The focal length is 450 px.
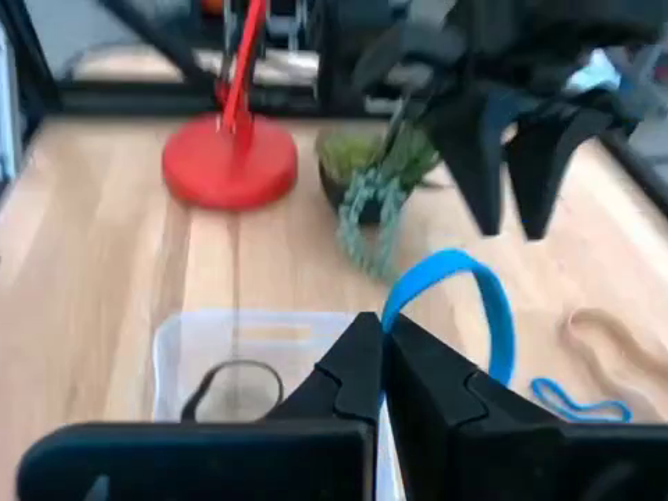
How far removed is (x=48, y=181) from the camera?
462 millimetres

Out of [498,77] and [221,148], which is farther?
[221,148]

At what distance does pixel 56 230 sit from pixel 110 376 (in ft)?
0.564

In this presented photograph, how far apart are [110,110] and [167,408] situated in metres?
0.390

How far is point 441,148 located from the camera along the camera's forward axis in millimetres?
261

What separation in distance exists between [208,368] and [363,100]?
391 millimetres

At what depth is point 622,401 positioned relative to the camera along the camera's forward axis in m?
0.359

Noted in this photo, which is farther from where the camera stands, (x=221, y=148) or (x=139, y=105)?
(x=139, y=105)

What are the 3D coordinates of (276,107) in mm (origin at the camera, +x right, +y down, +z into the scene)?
(-73, -179, 569)

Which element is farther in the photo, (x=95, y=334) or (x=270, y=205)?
(x=270, y=205)

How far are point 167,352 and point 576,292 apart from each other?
37.4cm

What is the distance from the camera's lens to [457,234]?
1.546 feet

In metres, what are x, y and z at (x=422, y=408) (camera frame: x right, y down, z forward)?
(0.014, 0.025, 0.072)

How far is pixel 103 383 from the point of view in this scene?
0.327 m

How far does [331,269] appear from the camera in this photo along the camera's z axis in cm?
42.2

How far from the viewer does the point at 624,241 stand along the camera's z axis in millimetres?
491

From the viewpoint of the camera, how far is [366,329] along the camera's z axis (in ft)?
0.308

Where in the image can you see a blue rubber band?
(447, 301)
